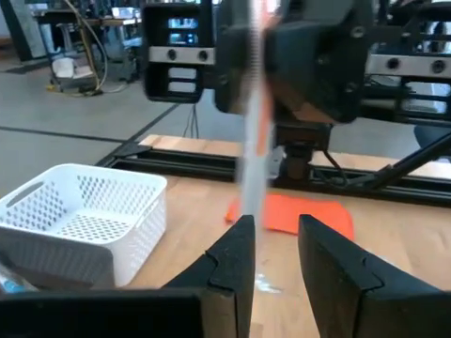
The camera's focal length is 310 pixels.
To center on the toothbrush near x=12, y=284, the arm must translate left.
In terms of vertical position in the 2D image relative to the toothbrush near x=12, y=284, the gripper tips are further up.
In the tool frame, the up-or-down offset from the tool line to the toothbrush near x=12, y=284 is 16.8 cm down.
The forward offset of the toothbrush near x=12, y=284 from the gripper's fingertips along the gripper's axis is 16.4 cm.
